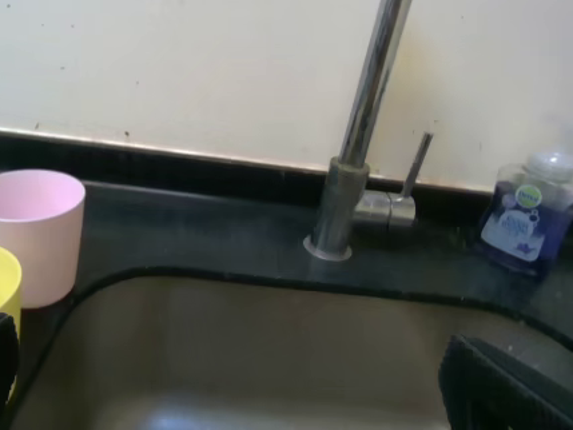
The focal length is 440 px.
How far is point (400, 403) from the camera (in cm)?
45.9
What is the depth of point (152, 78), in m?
0.465
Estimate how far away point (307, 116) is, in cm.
48.3
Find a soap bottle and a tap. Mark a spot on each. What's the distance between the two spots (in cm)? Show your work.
Soap bottle: pixel (538, 198), depth ~ 43.1 cm
Tap: pixel (351, 203), depth ~ 41.2 cm
Offset in the image plane ~ 19.2 cm
Depth offset = 43.1 - 41.2 = 1.9 cm
Total distance = sqrt(offset in the image plane**2 + depth offset**2) = sqrt(19.2**2 + 1.9**2) = 19.3 cm
